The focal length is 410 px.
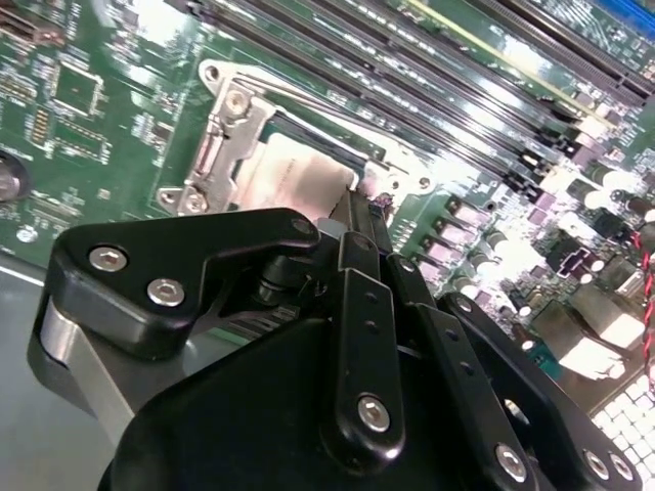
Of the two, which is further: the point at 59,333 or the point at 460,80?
the point at 460,80

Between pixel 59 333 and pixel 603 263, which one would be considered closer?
pixel 59 333

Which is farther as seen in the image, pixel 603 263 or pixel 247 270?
pixel 603 263

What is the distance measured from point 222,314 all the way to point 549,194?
12.9 cm

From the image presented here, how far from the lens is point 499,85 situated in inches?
5.95

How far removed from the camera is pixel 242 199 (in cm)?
16.6

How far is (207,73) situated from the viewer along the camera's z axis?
5.98 inches

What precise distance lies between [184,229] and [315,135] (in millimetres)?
84

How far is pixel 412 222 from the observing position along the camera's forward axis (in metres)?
0.179

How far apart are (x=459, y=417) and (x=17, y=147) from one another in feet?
0.624

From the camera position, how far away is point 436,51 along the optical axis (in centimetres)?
14.6

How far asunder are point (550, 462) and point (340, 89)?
0.131m

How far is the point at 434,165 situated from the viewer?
0.545 ft

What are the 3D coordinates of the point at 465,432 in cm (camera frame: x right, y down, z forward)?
(2.4, 3.3, 7.0)

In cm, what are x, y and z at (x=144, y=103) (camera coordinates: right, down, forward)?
(-7.1, -5.4, 15.6)

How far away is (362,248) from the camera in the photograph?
11.7 cm

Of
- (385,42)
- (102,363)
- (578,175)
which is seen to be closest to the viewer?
(102,363)

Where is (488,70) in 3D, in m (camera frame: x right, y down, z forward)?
(0.060, -0.064, 0.149)

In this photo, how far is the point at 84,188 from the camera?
173 mm

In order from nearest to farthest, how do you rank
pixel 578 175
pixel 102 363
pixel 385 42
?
pixel 102 363 < pixel 385 42 < pixel 578 175

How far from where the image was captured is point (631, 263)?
0.177 metres

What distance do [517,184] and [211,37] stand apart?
129 millimetres
